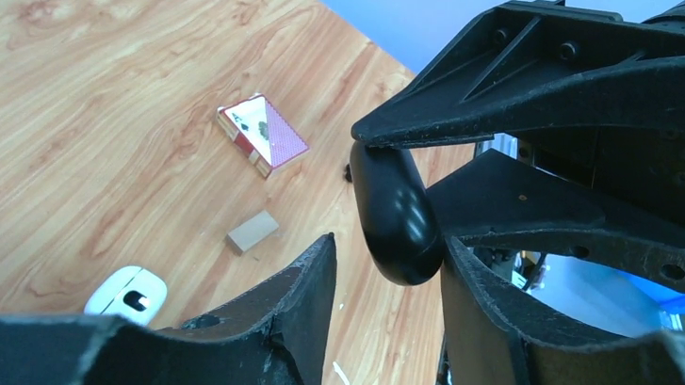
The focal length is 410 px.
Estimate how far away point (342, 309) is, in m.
0.438
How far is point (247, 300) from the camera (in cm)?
8.7
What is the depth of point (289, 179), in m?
0.482
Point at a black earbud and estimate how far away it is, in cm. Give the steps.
Position in the image: (397, 214)
Edges: (374, 148), (419, 284)
Size in pixels = sqrt((419 - 374)^2 + (284 - 148)^2) = 143 px
Real size ≈ 4.7 cm
Depth = focal length * real size / size in pixels = 410 * 4.7 / 143 = 13.5 cm
